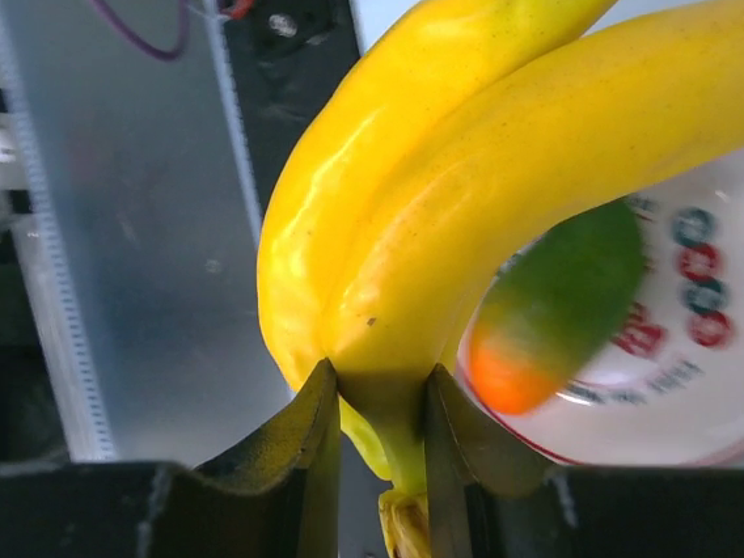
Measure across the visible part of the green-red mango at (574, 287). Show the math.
Physical span ≈ 11.7 cm
Endpoints: (475, 387), (639, 223)
Apparent span = √((639 - 475)² + (387 - 223)²) = 232 px
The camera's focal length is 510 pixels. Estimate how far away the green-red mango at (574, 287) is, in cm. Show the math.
Depth = focal length × physical span / apparent span = 510 × 11.7 / 232 = 25.7 cm
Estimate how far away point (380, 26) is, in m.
0.32
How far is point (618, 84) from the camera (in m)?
0.11
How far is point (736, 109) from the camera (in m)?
0.11
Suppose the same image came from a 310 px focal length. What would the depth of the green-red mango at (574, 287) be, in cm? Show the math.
Depth = focal length × physical span / apparent span = 310 × 11.7 / 232 = 15.6 cm
